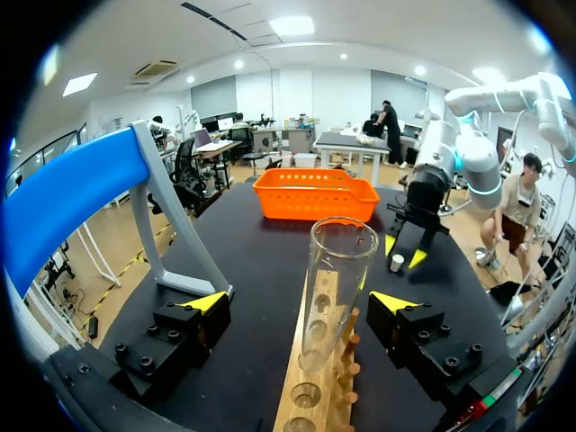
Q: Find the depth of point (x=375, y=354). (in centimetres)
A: Maybe 18.7 cm.
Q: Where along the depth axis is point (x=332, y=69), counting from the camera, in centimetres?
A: Around 368.3 cm.
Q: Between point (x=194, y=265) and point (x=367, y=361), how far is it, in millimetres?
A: I'd say 336 mm.
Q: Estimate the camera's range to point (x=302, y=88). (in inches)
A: Approximately 157.7 in.
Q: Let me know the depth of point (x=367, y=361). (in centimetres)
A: About 18.0 cm from the camera.
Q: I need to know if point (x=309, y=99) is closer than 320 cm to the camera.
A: No.
